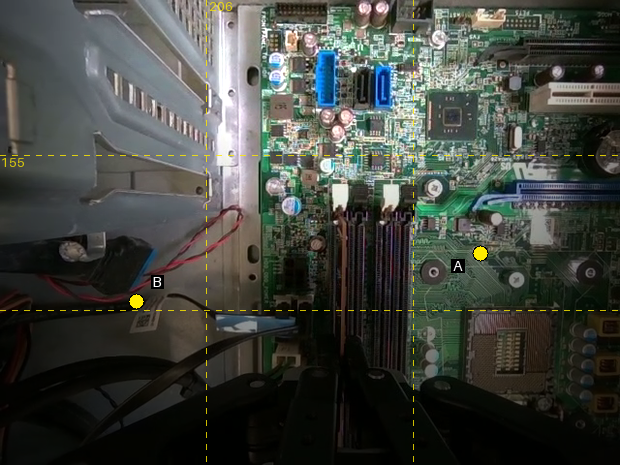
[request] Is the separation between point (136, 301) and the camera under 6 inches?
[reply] No
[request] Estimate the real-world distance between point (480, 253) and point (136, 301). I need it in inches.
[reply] The estimated distance from point (136, 301) to point (480, 253) is 6.6 inches.
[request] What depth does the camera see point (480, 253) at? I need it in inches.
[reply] From where the picture was taken, point (480, 253) is about 7.0 inches away.
